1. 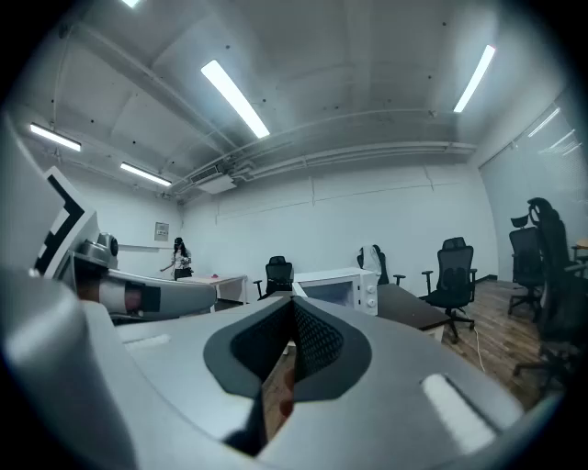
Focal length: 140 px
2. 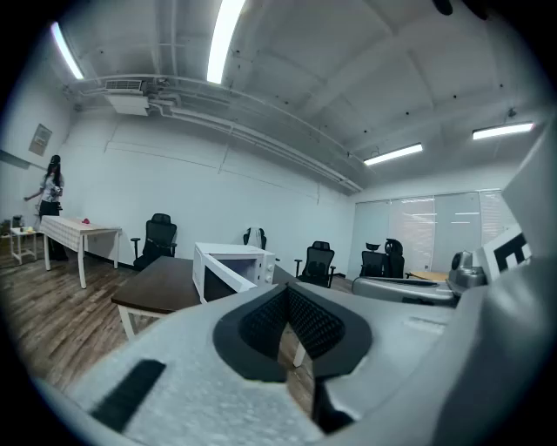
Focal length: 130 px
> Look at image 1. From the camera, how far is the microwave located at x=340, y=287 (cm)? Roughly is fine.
81 cm
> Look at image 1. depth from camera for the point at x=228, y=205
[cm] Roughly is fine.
343 cm
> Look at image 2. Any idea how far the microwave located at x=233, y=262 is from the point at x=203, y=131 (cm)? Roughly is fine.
273 cm
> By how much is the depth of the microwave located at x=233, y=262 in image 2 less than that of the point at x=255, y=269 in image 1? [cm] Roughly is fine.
206 cm
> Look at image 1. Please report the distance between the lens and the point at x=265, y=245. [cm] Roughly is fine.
290 cm
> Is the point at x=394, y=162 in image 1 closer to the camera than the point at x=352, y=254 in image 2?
Yes
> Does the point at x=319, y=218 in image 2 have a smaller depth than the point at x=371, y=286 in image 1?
No
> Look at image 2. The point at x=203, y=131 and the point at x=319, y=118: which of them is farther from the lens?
The point at x=319, y=118
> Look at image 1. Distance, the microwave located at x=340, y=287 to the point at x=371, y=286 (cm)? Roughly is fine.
22 cm
